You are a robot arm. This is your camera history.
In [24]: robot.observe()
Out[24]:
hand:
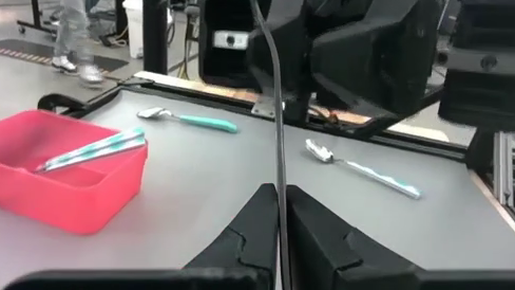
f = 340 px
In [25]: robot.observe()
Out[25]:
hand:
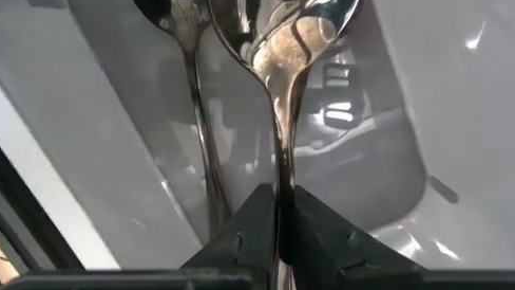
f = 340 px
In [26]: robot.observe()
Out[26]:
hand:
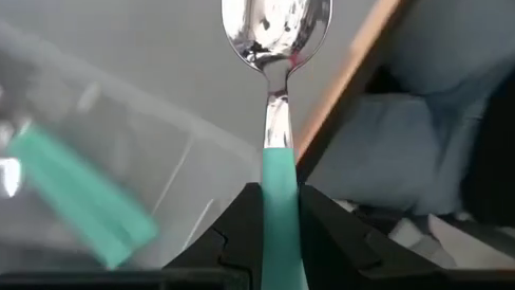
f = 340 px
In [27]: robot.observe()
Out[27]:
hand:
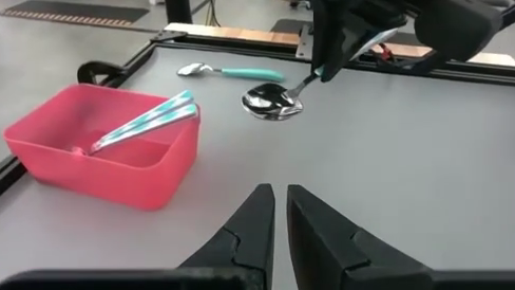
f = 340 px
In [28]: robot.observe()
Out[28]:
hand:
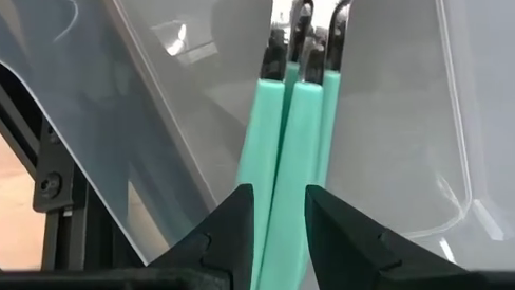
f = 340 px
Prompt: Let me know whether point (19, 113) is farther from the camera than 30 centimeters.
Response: no

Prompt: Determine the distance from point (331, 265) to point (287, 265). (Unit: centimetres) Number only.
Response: 5.4

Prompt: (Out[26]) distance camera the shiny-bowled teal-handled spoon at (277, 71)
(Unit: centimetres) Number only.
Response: 11.6

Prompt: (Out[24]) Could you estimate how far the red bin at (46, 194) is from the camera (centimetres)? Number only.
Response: 33.8

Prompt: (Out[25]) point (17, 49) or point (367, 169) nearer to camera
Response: point (17, 49)

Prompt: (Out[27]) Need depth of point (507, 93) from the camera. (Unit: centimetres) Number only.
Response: 57.8

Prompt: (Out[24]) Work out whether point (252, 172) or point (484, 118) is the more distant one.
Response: point (252, 172)

